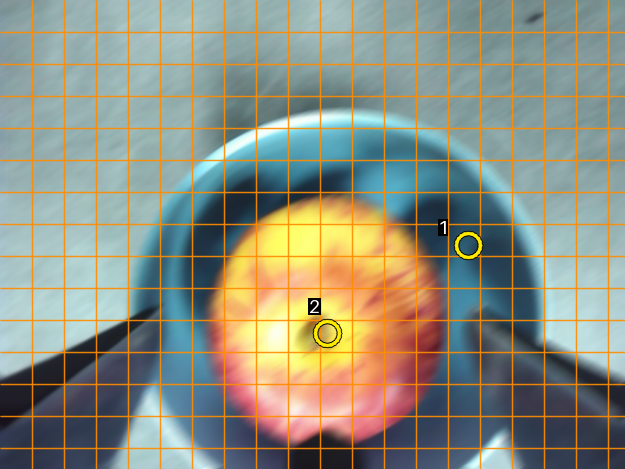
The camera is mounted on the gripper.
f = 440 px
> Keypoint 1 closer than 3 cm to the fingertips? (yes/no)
no
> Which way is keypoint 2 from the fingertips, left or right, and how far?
right 0.2 cm
